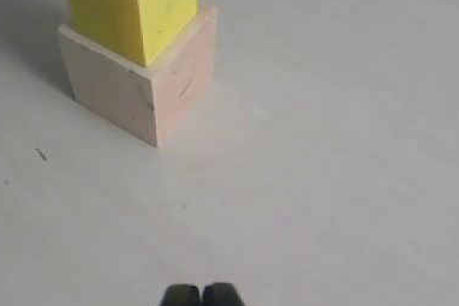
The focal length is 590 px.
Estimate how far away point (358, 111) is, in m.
0.462
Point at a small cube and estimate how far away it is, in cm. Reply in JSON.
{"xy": [138, 97], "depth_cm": 40.1}
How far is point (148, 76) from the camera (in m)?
0.377
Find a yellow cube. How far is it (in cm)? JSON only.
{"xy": [136, 22], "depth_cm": 34.8}
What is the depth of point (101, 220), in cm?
41.4
